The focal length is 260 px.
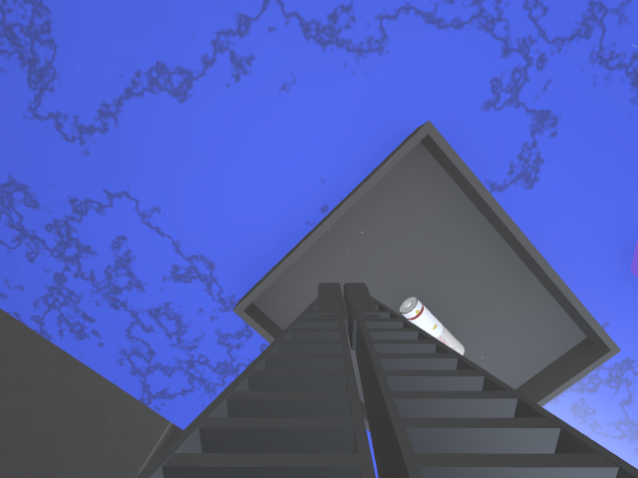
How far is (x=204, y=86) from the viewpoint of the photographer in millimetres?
155

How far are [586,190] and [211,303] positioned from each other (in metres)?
0.263

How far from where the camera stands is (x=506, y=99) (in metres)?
0.156

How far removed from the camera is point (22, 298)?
183 millimetres

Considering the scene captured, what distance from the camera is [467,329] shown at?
18.3 centimetres

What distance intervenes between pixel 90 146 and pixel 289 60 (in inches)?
5.37

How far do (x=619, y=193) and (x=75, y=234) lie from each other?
36.2 cm

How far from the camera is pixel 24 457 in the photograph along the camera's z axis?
111.0cm

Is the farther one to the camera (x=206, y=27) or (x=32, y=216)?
(x=32, y=216)

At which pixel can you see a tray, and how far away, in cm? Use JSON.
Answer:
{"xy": [444, 266], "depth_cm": 17.4}

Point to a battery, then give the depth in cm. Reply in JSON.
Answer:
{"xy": [429, 323], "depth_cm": 16.7}

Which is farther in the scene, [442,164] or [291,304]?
[291,304]

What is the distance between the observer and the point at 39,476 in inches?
44.49

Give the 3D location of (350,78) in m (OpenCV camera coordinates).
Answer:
(0.019, -0.097, 0.154)

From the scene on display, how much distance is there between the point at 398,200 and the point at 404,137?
0.039 meters

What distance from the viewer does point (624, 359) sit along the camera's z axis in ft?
0.628

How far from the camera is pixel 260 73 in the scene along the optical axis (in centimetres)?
15.3

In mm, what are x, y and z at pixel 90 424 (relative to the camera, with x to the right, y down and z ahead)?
(-961, 781, 1075)
